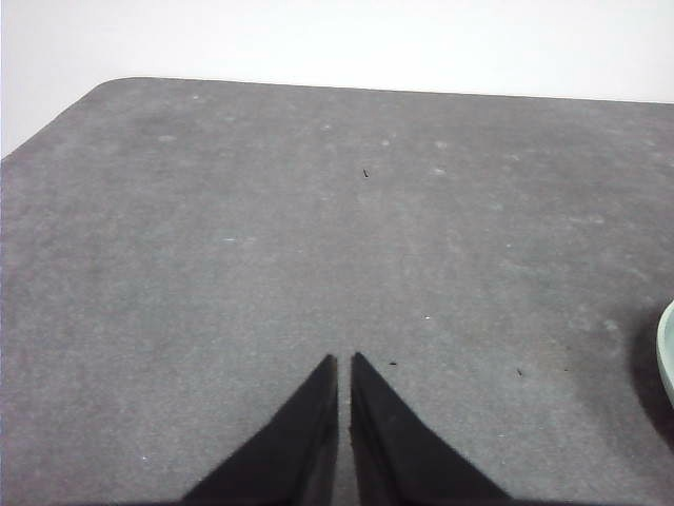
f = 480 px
the spot at pixel (x=272, y=222) distance from lens: 387 millimeters
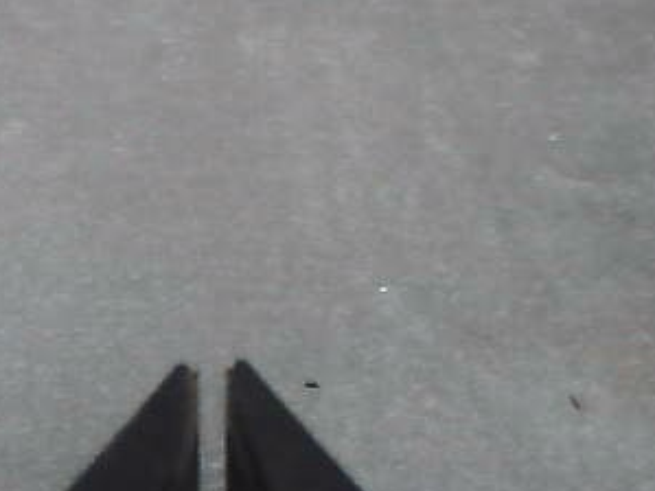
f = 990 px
the spot at pixel (x=417, y=467) distance from lens: 262 millimeters
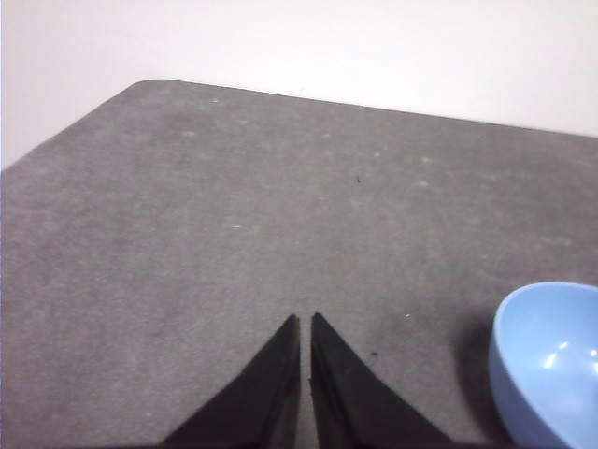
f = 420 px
the spot at pixel (x=439, y=363) distance from lens: 270 millimeters
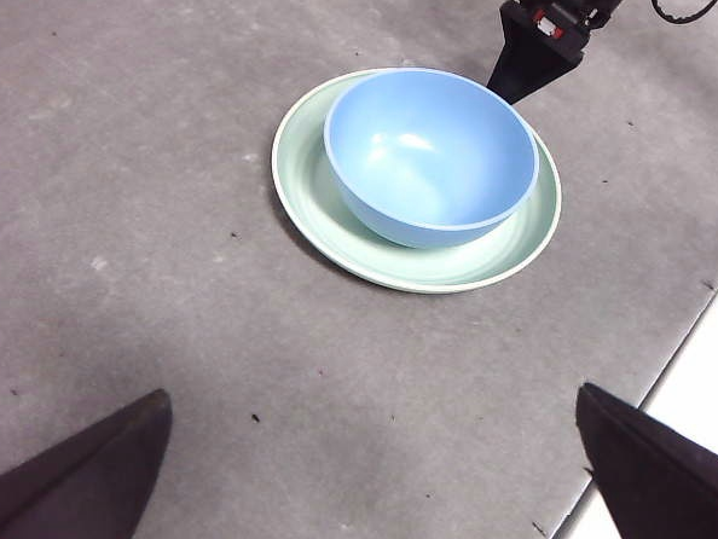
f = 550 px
the spot at pixel (x=46, y=537) distance from lens: 84 millimeters
